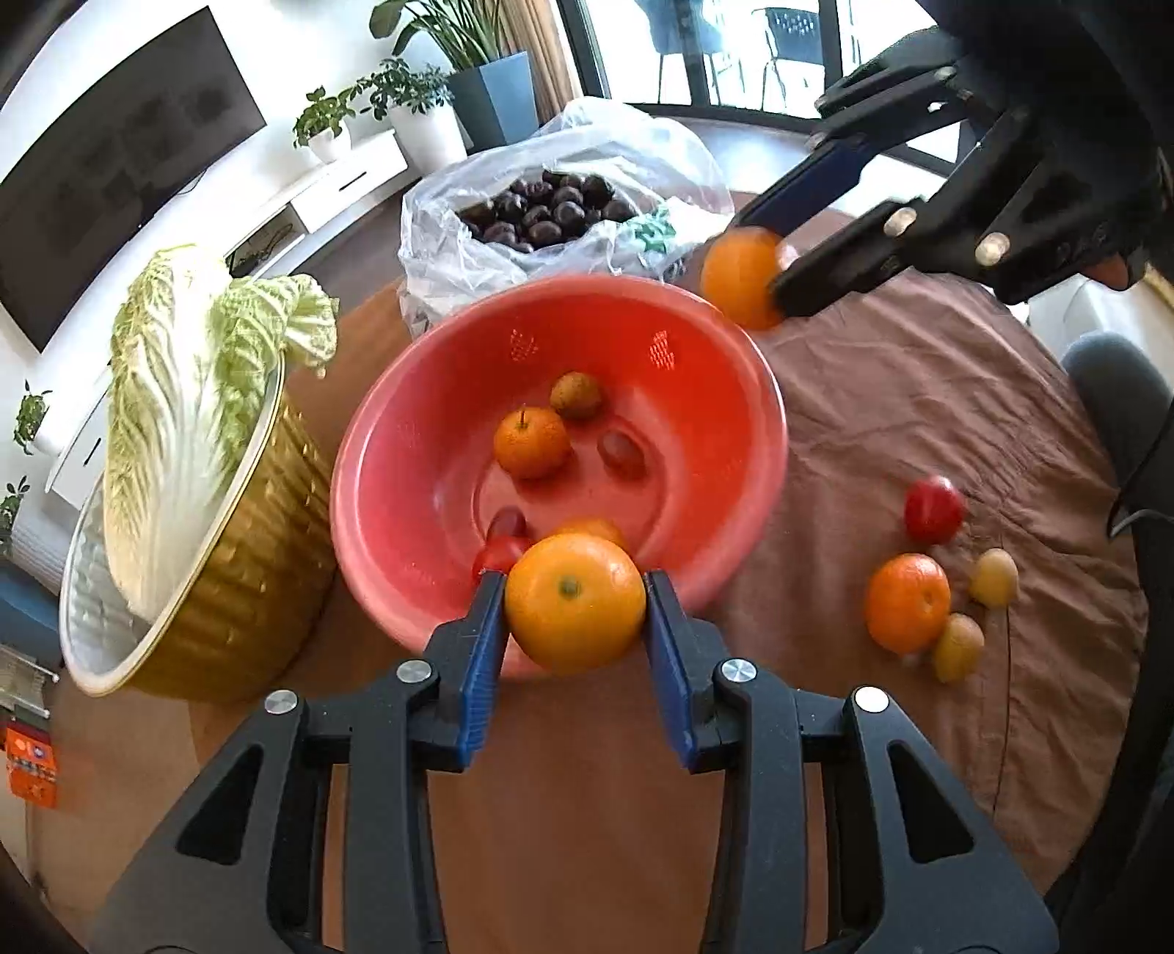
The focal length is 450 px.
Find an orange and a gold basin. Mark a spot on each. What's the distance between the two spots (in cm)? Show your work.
Orange: at (574, 601), depth: about 9.7 cm
Gold basin: at (241, 588), depth: about 15.9 cm
Offset across the image: about 15.2 cm
Depth offset = 15.9 - 9.7 = 6.2 cm
Total distance = sqrt(offset across the image^2 + depth offset^2) = sqrt(15.2^2 + 6.2^2) = 16.4 cm
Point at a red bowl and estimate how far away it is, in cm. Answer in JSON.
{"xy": [412, 410], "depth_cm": 22.5}
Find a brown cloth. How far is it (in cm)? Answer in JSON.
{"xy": [916, 410], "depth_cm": 20.0}
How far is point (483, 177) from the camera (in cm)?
29.2
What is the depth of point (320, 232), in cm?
165.1
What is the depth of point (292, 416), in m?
0.221
